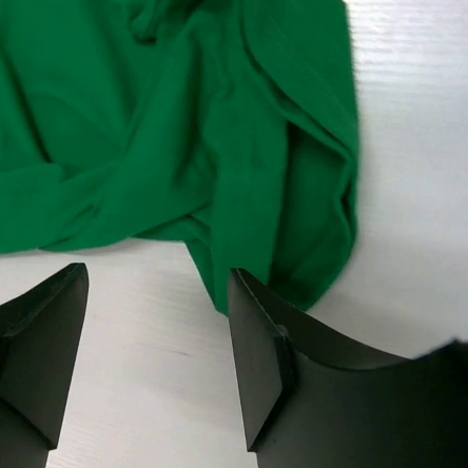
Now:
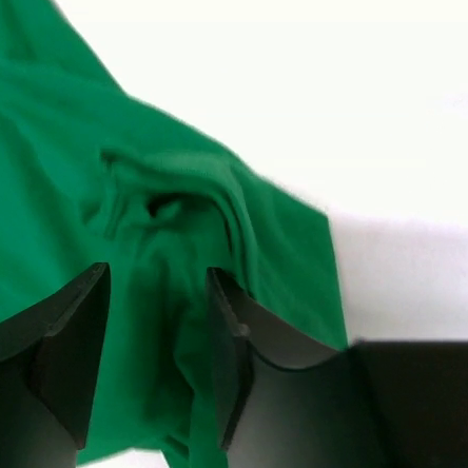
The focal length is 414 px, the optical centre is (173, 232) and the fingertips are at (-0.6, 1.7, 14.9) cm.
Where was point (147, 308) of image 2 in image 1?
[180, 90]
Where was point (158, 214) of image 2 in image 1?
out of view
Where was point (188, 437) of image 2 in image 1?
[210, 217]
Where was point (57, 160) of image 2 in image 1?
out of view
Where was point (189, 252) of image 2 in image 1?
[220, 33]
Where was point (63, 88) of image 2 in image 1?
out of view
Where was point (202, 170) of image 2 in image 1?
out of view
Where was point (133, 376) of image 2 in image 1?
[165, 150]
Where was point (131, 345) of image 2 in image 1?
[166, 122]
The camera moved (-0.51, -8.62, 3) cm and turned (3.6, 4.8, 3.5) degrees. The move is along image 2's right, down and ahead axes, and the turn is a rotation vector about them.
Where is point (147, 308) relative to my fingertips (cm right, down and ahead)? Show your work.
Same point in image 1: (180, 90)
Lens distortion: small
With the camera's turn undone = (180, 90) rotated by (-3.6, -4.8, -3.5) degrees = (138, 119)
Disparity in y = 119 - 308 = -189 px
Pixels from centre = 119 - 232 = -113 px
Depth = (focal length · move down - pixels from centre · move ahead) / disparity = (414 · (-8.62) - (-113) · 3) / (-189) = (-3568.68 - (-339)) / (-189) = -3229.68 / (-189) = 17.1 cm
Right of the camera = (x - centre x) · depth / focal length = (147 - 173) · 17.1 / 414 = -1.1 cm
Down from the camera = (y - centre y) · depth / focal length = (308 - 232) · 17.1 / 414 = 3.1 cm
Offset = (right, down, depth) - fingertips = (-1.1, 3.1, 17.1) - (-0.6, 1.7, 14.9) = (-0.5, 1.4, 2.2) cm
Between the fingers? no
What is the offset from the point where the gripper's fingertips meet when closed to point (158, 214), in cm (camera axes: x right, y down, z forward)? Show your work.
Same point in image 1: out of view, so can't triangulate
Depth ≈ 16.1 cm
Right of the camera = (x - centre x) · depth / focal length = (158 - 173) · 16.1 / 414 = -0.6 cm
Down from the camera = (y - centre y) · depth / focal length = (214 - 232) · 16.1 / 414 = -0.7 cm
Offset = (right, down, depth) - fingertips = (-0.6, -0.7, 16.1) - (-0.6, 1.7, 14.9) = (0.0, -2.4, 1.2) cm
Between the fingers? no
